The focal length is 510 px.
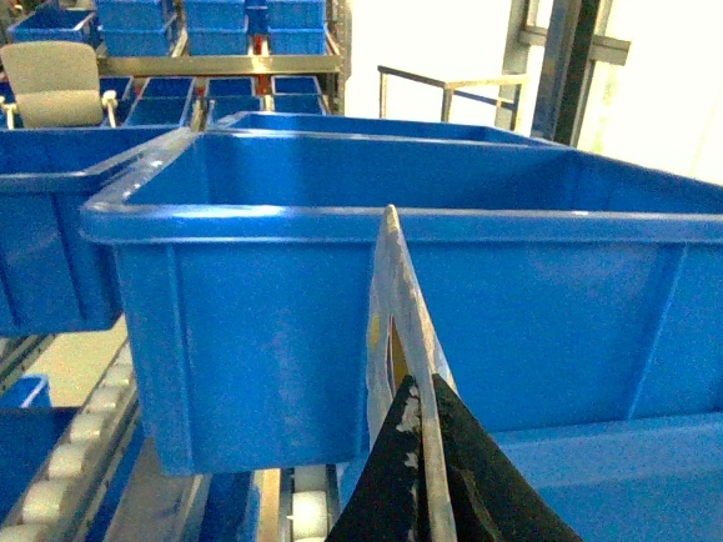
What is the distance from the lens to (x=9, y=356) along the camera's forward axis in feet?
1.704

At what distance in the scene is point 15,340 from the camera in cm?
54.2

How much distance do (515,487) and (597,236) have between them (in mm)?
243

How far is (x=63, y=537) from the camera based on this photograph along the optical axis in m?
0.320

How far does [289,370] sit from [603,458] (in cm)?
21.9

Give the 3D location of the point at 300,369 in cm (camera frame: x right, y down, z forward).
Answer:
(-3.4, 5.6, 28.5)

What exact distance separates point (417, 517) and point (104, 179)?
20.15 inches

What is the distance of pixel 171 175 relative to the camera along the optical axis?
370 mm

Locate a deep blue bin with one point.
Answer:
[463,309]

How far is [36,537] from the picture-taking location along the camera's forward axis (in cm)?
30.4

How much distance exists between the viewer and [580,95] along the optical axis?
2.448ft

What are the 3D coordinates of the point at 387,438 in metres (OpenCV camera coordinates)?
(0.004, 0.026, 0.077)

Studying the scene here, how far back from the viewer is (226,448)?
0.988 ft

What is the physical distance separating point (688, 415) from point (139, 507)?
1.226 feet

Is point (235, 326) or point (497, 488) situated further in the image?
point (235, 326)

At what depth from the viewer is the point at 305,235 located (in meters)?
0.248

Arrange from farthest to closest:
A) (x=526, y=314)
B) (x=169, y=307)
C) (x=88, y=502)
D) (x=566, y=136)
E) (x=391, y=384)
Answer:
(x=566, y=136)
(x=88, y=502)
(x=526, y=314)
(x=169, y=307)
(x=391, y=384)

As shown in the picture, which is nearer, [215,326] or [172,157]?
[215,326]
